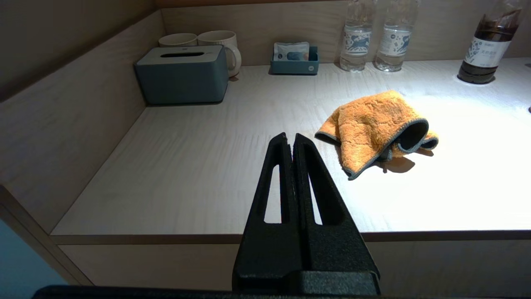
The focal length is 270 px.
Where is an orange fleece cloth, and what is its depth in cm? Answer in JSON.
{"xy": [378, 128], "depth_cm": 37.5}
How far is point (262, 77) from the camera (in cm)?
66.5
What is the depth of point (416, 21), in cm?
65.0
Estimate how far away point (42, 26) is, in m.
0.336
